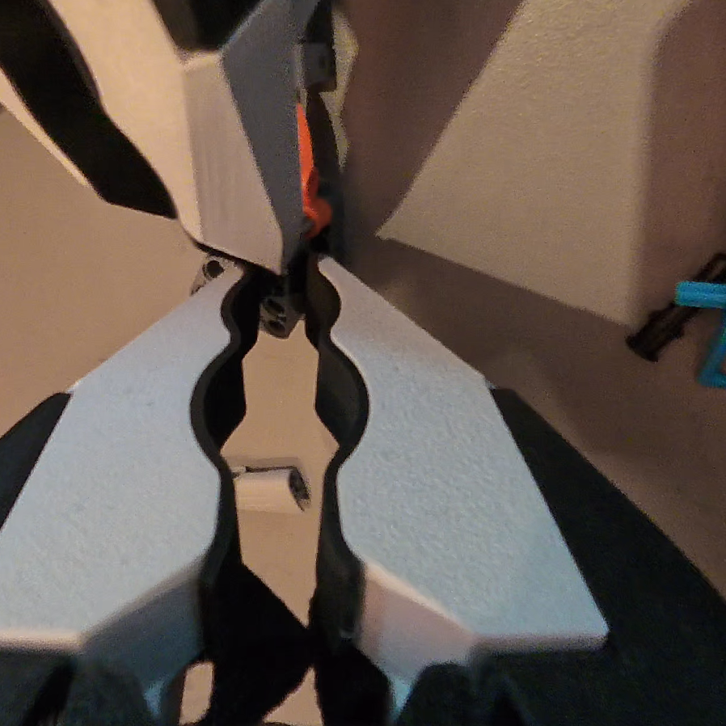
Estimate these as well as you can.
Query: What's the depth to the surface at <356, 27>?
Result: About 13.1 cm
Query: What's the depth to the surface at <58, 251>?
Result: About 18.5 cm
Query: What's the depth to the surface at <724, 207>?
Result: About 12.9 cm
Query: What's the depth to the surface at <220, 78>?
Result: About 6.6 cm
